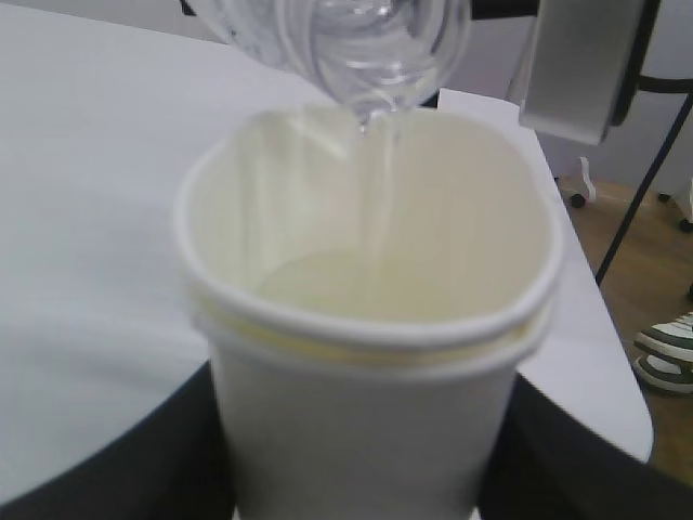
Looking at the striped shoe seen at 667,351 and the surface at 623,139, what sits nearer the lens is the striped shoe seen at 667,351.
